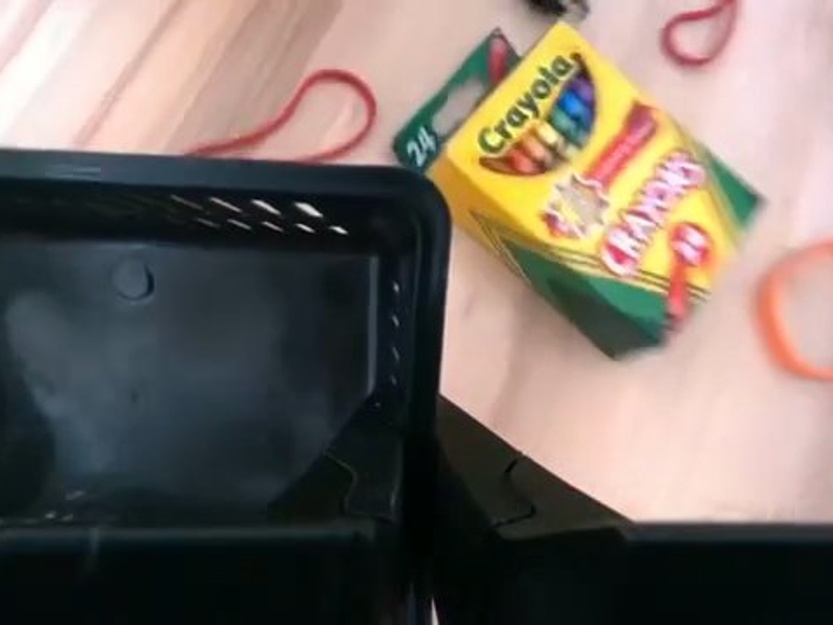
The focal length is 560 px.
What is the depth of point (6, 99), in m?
0.18
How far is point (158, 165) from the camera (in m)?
0.08
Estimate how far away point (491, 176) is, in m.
0.18
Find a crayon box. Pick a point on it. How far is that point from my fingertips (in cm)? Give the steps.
Where the fingertips would meet: at (407, 416), depth ≈ 11.0 cm
Crayon box: at (606, 205), depth ≈ 18.4 cm
Ahead = object depth - fingertip depth = 18.4 - 11.0 = 7.4 cm
Right of the fingertips ≈ 7.3 cm
Down from the fingertips ≈ -5.6 cm
Total distance = sqrt(ahead^2 + right^2 + down^2) = sqrt(7.4^2 + 7.3^2 + (-5.6)^2) = 11.8 cm
